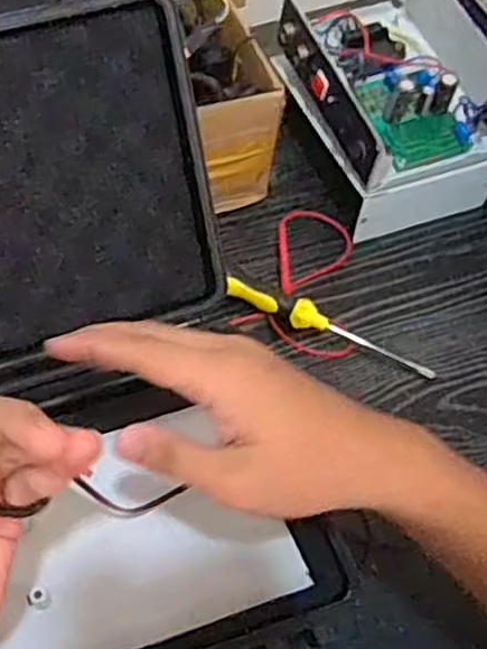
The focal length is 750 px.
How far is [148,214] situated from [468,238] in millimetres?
369

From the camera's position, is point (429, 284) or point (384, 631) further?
point (429, 284)

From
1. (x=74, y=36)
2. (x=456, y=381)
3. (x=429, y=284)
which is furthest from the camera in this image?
(x=429, y=284)

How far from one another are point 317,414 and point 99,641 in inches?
9.01

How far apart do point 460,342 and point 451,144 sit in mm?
178

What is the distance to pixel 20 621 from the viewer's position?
0.439m

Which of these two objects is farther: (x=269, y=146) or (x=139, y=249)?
(x=269, y=146)

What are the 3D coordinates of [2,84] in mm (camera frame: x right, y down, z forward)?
(-154, -153, 474)

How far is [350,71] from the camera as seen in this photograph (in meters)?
0.719

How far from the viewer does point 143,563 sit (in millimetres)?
477

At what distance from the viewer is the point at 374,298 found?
70.8cm

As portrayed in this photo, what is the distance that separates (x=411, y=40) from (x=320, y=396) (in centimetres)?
53.7

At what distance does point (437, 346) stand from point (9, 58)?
0.420 m

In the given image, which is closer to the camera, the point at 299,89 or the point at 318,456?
the point at 318,456

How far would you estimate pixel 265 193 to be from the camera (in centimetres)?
73.3

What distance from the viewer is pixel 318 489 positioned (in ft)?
1.153

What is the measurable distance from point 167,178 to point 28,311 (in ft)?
0.439

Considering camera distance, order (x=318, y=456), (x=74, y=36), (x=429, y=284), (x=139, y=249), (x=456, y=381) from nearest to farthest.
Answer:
(x=318, y=456), (x=74, y=36), (x=139, y=249), (x=456, y=381), (x=429, y=284)

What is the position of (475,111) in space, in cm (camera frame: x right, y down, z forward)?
(20.0, -18.5, 70.0)

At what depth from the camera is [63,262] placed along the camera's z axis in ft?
1.692

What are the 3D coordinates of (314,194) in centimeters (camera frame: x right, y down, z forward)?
(7.1, -13.4, 80.8)

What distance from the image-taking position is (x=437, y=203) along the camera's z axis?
0.762 m

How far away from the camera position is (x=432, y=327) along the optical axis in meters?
0.691
